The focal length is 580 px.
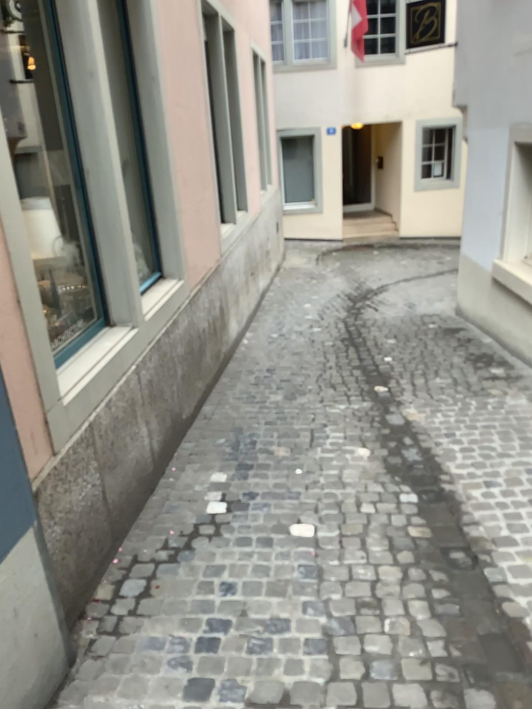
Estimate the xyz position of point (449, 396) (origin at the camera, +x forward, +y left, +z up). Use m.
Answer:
(4.23, -1.34, -0.36)

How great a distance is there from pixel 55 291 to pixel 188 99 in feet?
7.45

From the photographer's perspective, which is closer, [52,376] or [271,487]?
[52,376]

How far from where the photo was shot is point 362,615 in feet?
7.08

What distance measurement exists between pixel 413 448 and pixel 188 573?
65.3 inches

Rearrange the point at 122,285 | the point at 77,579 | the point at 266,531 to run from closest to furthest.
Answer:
the point at 77,579 → the point at 266,531 → the point at 122,285

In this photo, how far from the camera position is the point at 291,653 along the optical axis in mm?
1990

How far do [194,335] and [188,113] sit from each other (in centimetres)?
168

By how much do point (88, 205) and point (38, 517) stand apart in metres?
1.60

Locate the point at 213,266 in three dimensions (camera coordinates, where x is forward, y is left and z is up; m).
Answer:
(4.86, 0.43, 0.68)

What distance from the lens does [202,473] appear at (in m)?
3.33

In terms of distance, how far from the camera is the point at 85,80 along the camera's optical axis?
8.73ft

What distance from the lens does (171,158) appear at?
392cm

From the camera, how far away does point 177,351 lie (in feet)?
12.2

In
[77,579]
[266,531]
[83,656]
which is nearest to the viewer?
[83,656]

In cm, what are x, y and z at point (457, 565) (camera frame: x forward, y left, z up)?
(242, -80, -91)

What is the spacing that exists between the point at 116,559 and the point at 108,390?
0.75m

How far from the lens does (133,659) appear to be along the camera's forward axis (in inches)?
78.5

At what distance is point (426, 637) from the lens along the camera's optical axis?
80.4 inches

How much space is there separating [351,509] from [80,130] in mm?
2251

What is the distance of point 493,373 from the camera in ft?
14.9

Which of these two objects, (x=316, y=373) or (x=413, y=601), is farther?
(x=316, y=373)

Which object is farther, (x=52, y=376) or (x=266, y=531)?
(x=266, y=531)
